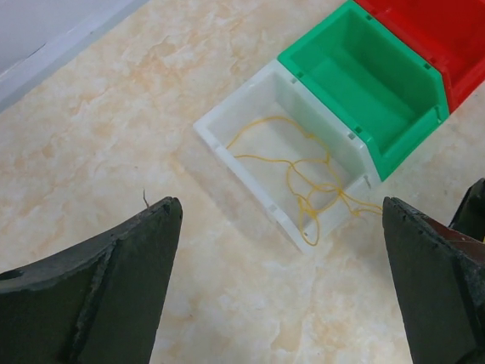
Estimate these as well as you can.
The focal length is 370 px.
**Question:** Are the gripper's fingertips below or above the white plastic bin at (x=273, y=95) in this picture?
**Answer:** The gripper's fingertips appear below the white plastic bin at (x=273, y=95) in the picture.

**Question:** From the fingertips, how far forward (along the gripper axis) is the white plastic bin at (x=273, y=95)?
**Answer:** 0.275m in the pointing direction.

